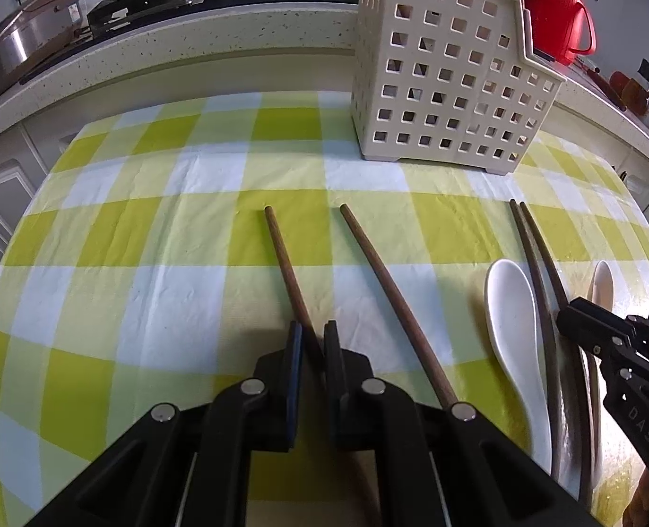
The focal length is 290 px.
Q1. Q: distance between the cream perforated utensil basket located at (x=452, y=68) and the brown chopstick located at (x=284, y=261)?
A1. 6.1 inches

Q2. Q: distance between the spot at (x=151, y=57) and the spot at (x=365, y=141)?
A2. 8.8 inches

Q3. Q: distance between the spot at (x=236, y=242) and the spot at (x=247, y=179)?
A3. 2.1 inches

